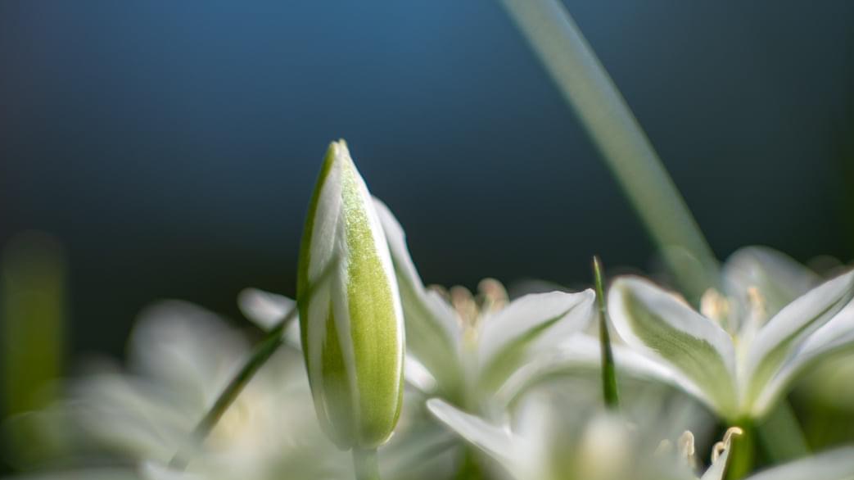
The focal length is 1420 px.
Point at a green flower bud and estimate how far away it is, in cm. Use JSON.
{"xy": [351, 310], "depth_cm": 9.2}
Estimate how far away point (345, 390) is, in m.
0.093
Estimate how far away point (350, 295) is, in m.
0.091
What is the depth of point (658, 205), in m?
0.130
